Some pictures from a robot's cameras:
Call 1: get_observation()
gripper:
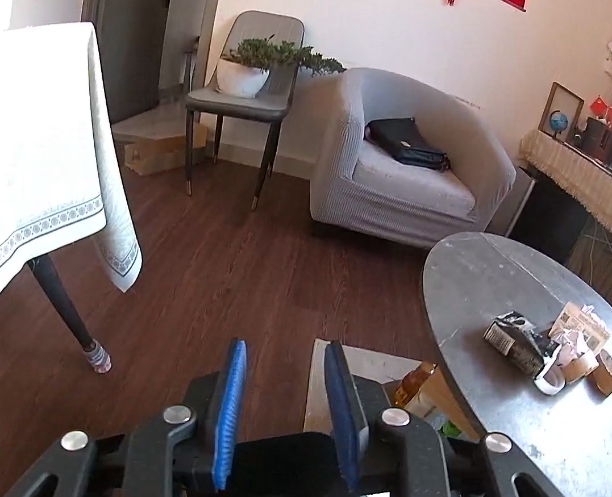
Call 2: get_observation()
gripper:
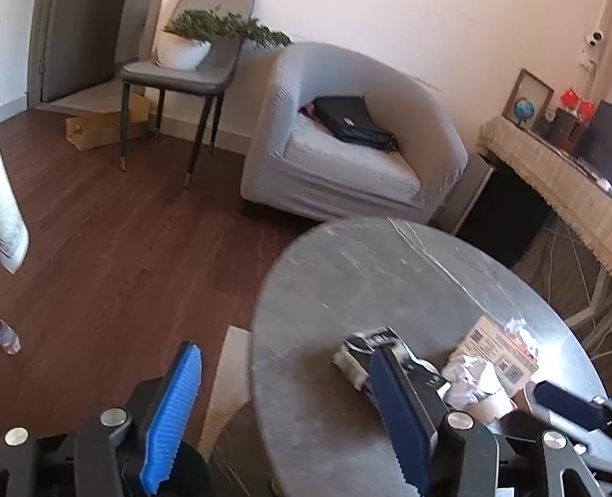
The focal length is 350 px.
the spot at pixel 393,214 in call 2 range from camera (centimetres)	119.4
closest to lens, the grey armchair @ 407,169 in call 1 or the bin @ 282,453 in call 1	bin
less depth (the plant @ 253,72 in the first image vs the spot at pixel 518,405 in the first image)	spot at pixel 518,405 in the first image
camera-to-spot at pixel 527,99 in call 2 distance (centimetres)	139.0
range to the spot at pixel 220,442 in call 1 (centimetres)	7.1
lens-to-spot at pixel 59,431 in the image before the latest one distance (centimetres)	52.5
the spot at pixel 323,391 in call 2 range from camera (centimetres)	22.4
